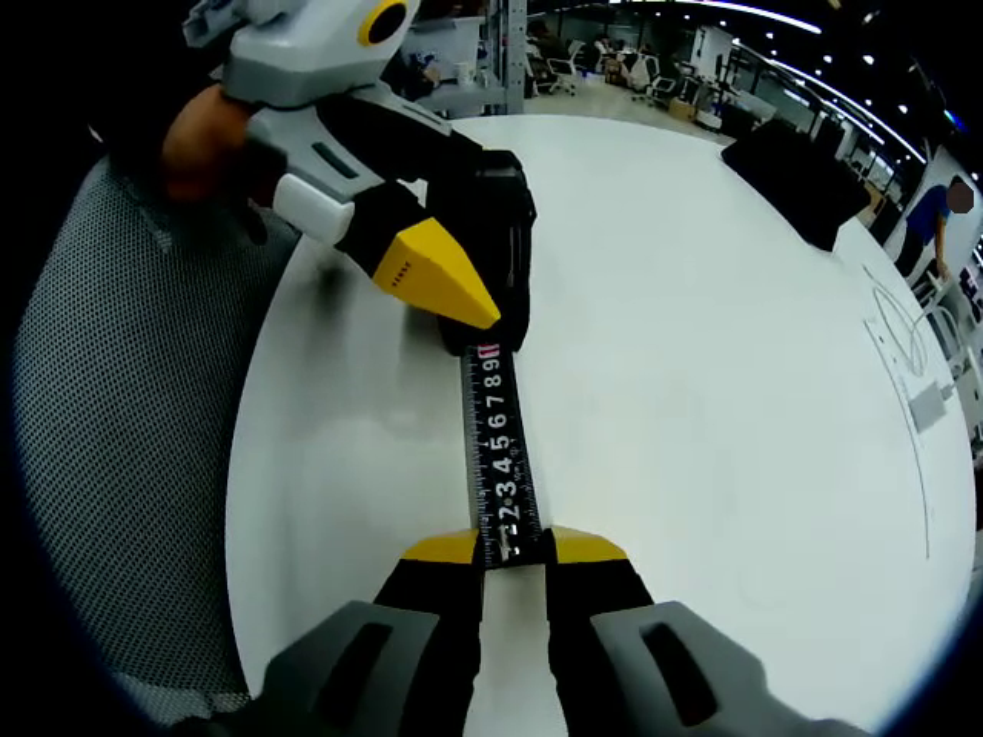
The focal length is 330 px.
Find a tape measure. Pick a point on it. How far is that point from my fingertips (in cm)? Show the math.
Where the fingertips would meet: at (513, 525), depth ≈ 12.5 cm
Tape measure: at (499, 475), depth ≈ 12.8 cm
Forward = object depth - fingertip depth = 12.8 - 12.5 = 0.3 cm
Right of the fingertips ≈ -0.6 cm
Down from the fingertips ≈ -2.2 cm
Distance = √(forward² + right² + down²) = √(0.3² + (-0.6)² + (-2.2)²) = 2.3 cm
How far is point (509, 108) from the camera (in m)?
0.699
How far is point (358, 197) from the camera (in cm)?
9.0
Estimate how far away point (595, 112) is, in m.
2.411
